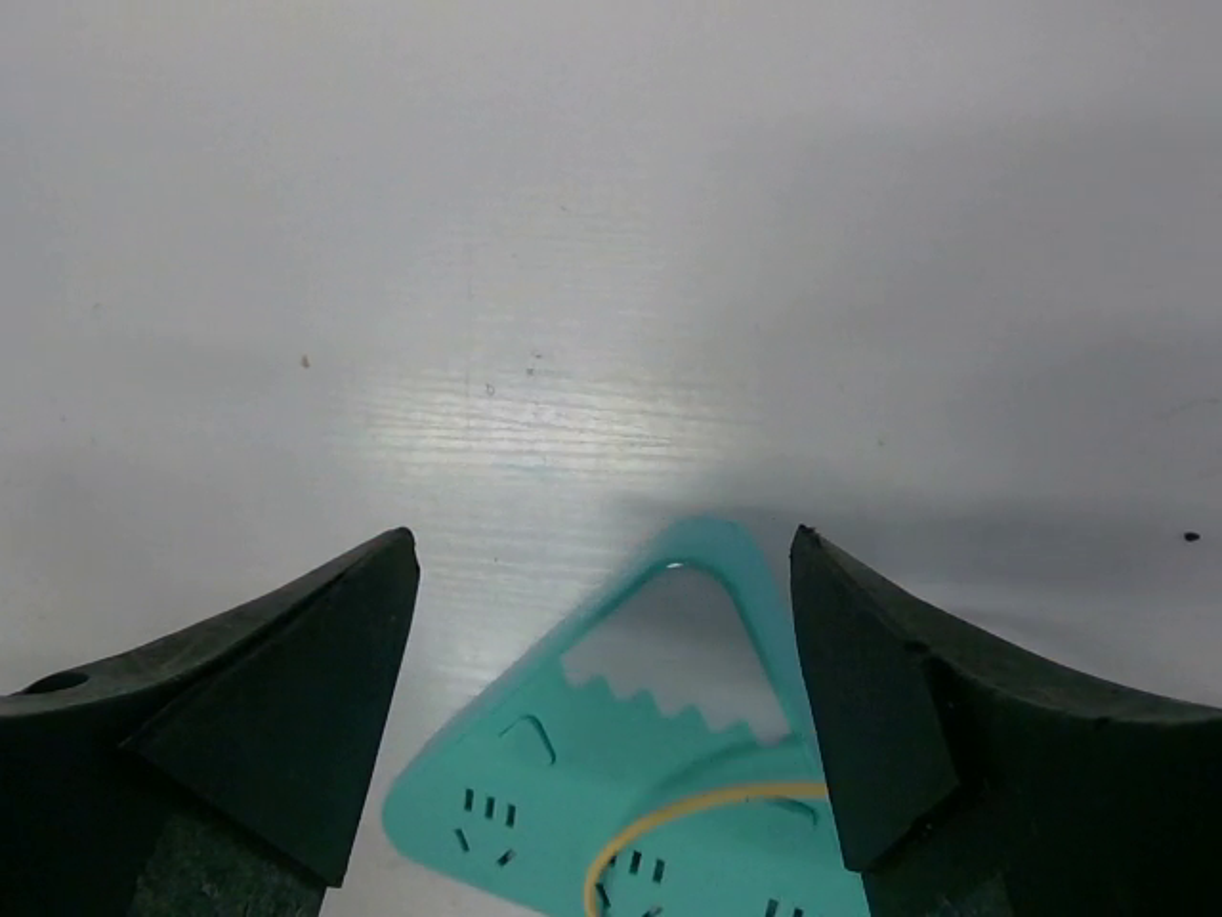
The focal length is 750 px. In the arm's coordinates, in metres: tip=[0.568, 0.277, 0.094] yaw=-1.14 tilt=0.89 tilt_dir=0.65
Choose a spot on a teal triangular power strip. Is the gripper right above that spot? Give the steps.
Teal triangular power strip: at (531, 778)
Spot straight below the gripper: (677, 515)
Gap right in the image ≈ -0.032 m
Gap up in the image ≈ -0.067 m
Image right, in the arm's axes = (cos(yaw), sin(yaw)) = (cos(-1.14), sin(-1.14)) = (0.418, -0.909)
Image up, in the arm's axes = (-sin(yaw), cos(yaw)) = (0.909, 0.418)
Move = gap right × image right + gap up × image up = -0.032 × (0.418, -0.909) + (-0.067) × (0.909, 0.418) = (-0.074, 0.001) m
Target = tip + move = (0.568, 0.277) + (-0.074, 0.001) = (0.494, 0.278) m
Length of the move = √((-0.074)² + 0.001²) = 0.074 m
Lined up (within 0.02 m)? 0.074 ≥ 0.02, so no
